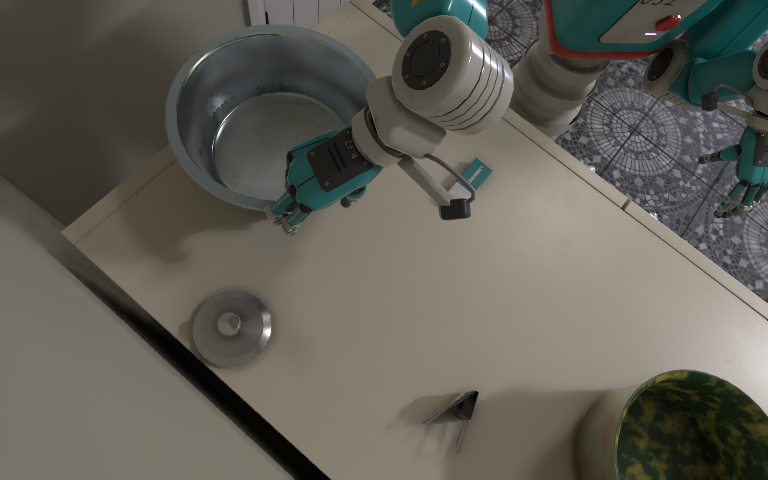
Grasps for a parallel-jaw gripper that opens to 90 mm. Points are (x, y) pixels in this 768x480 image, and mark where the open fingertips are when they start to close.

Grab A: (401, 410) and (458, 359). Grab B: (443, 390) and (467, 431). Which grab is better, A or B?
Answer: B

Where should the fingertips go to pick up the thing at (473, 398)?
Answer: [[437, 395], [462, 435]]

